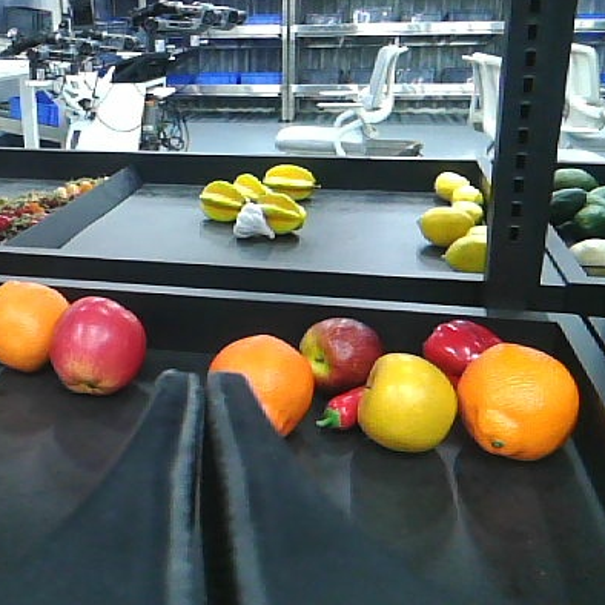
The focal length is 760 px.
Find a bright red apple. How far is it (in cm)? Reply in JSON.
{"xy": [343, 347], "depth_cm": 73.0}
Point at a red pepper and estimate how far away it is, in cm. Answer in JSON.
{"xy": [338, 416], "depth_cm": 68.0}
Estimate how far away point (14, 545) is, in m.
0.55
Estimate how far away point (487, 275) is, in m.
0.80
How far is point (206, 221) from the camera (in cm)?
138.1
